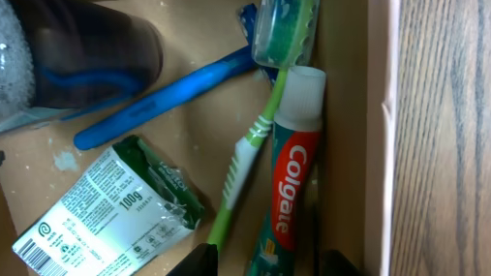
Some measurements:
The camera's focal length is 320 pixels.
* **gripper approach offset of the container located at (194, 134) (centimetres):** 8.5
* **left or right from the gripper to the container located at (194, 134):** left
